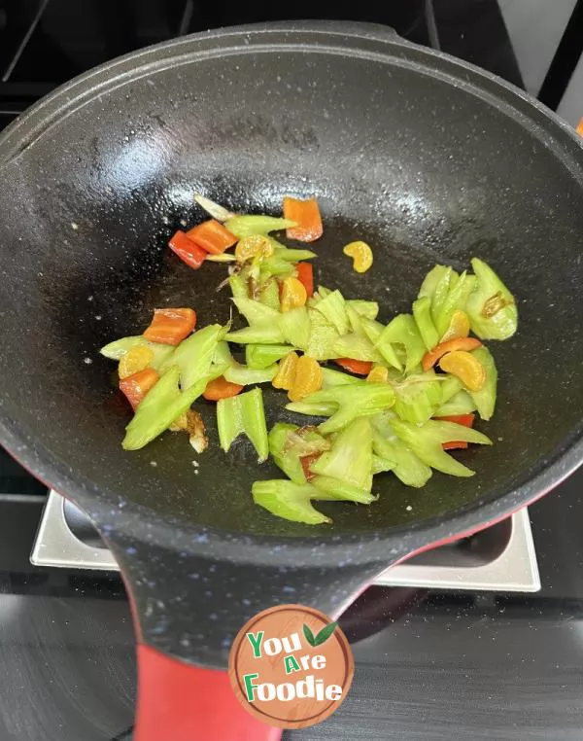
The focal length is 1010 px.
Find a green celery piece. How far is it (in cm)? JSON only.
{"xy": [434, 441], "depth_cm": 47.7}
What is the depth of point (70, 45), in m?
0.646
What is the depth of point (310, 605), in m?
0.403
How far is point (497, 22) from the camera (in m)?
0.646
